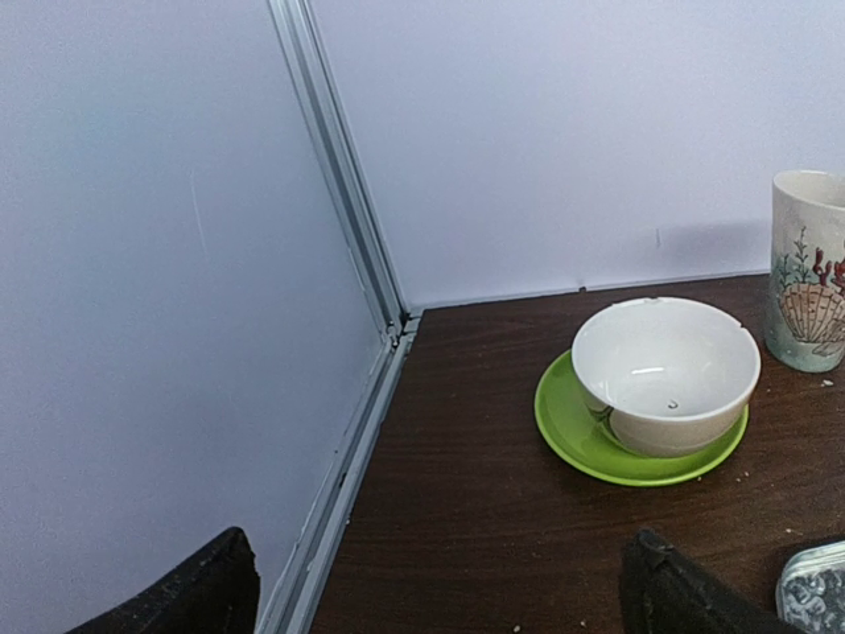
1. In a left-right flipped copy of this image, is the gripper to the left or right of the shell-pattern mug?
Right.
2. Is the shell-pattern mug lost if only the left half of the frame is kept?
Yes.
